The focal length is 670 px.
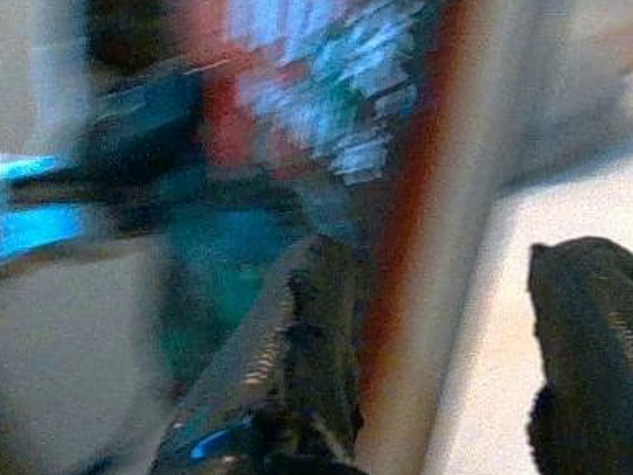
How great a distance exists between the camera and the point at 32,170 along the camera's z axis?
29.2 centimetres

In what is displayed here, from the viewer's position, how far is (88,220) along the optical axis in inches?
11.91

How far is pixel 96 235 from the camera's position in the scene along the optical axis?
306 mm

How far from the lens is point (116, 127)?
0.247 metres

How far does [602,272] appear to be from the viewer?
0.079 metres
